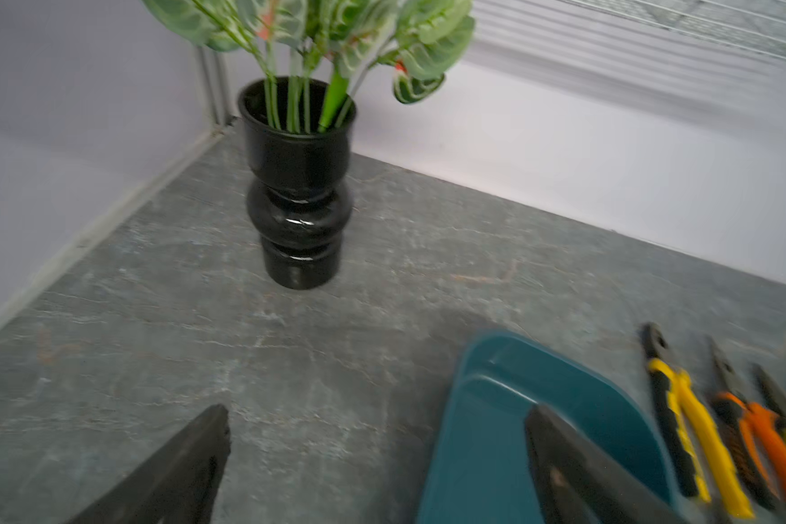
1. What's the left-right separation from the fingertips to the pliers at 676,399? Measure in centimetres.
32.7 to the right
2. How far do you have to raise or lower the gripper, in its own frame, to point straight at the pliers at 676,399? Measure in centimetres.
19.0 down
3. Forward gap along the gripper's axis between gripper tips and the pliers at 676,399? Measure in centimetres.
15.8
